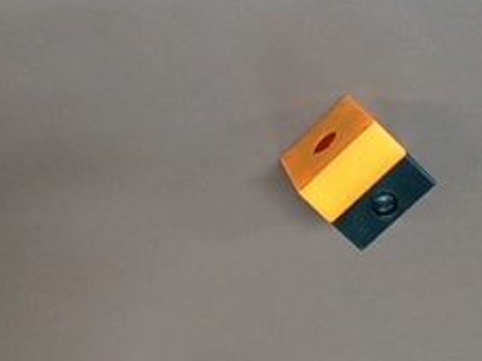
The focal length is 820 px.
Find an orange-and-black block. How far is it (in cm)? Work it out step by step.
Pixel: (351, 172)
Endpoints: (311, 128), (396, 217)
Size in pixels = sqrt((396 - 311)^2 + (217 - 128)^2) = 123 px
Actual size ≈ 9.0 cm
Distance from the camera = focal length * actual size / size in pixels = 820 * 9.0 / 123 = 60.0 cm
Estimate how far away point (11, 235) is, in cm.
65.2
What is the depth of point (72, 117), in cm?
62.5
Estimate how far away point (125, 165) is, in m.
0.636
